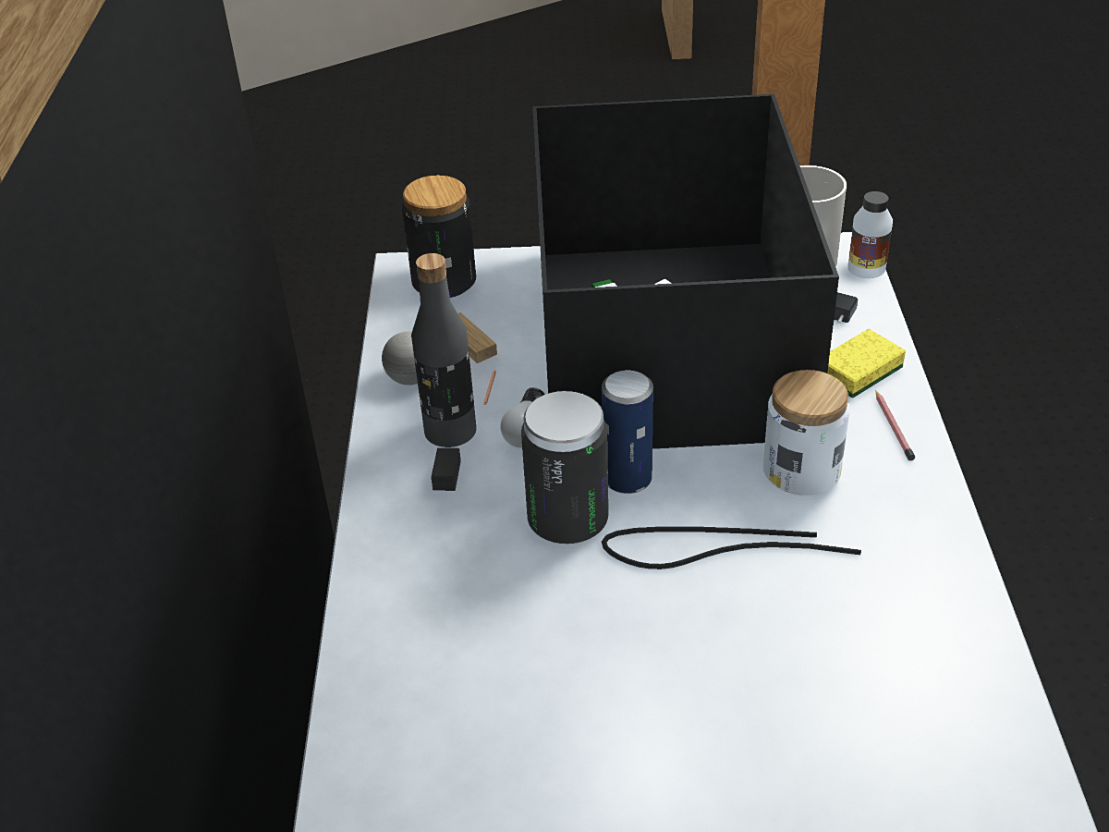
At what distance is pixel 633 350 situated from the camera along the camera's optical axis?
4.577 feet

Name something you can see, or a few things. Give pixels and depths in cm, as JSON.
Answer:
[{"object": "can", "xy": [628, 430], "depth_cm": 136.8}, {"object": "jar", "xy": [566, 467], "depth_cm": 130.1}]

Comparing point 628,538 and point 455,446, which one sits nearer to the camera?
point 628,538

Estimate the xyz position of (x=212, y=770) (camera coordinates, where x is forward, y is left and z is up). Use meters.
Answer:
(1.394, 0.359, -0.371)

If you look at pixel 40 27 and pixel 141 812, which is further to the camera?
pixel 40 27

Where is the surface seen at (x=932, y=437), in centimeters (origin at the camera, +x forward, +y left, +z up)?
(148.2, -42.2, -2.4)

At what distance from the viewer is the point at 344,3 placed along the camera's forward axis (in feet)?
13.557

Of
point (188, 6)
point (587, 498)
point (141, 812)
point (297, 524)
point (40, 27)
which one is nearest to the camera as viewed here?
point (141, 812)

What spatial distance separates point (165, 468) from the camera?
4.196 feet

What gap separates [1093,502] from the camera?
261.8cm

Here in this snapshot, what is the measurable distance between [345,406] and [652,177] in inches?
54.46

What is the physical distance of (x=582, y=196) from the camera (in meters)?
1.728

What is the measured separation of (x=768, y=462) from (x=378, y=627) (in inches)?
17.57

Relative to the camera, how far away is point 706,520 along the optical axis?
1.398 meters

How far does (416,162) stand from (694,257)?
6.938 feet

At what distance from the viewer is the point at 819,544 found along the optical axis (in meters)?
1.357

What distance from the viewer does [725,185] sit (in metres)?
1.725

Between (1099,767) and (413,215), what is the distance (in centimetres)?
143.3
